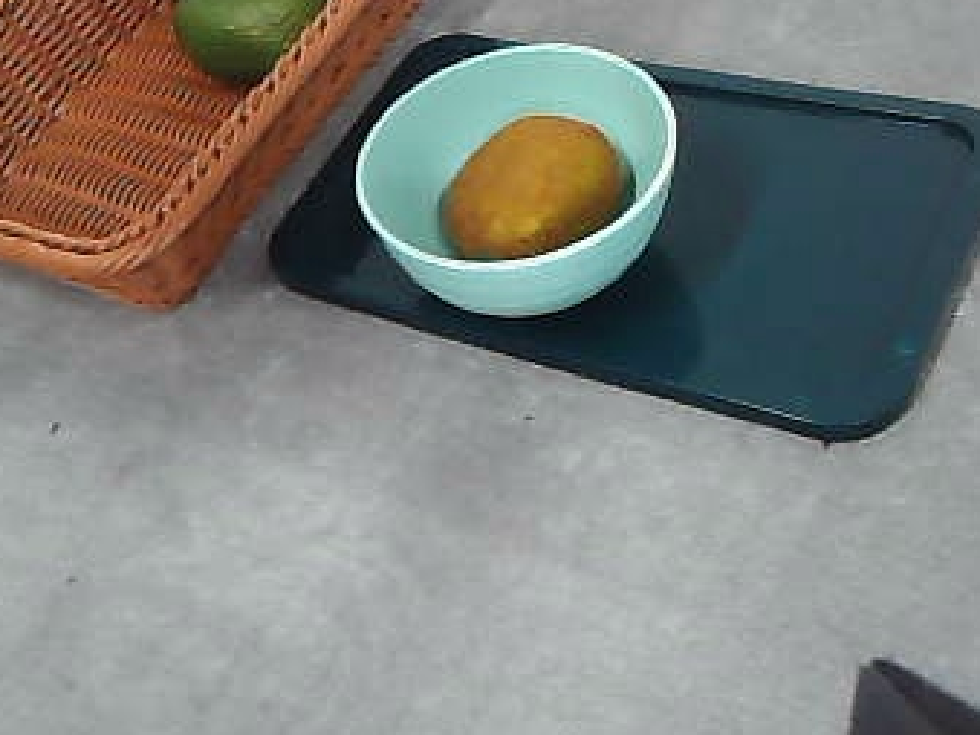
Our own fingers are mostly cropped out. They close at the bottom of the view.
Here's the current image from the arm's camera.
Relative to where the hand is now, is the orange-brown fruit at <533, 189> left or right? Right.
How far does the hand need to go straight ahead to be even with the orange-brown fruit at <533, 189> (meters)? 0.373 meters.
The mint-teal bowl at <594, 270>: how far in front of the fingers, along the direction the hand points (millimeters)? 329 millimeters.
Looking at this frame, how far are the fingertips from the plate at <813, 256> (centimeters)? 40.8 centimeters.
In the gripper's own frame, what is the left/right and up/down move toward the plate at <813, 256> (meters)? Right 0.165 meters, down 0.057 meters.
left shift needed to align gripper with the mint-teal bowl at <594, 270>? No.
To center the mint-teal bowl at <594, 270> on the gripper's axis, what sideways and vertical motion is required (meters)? Right 0.076 meters, down 0.051 meters.
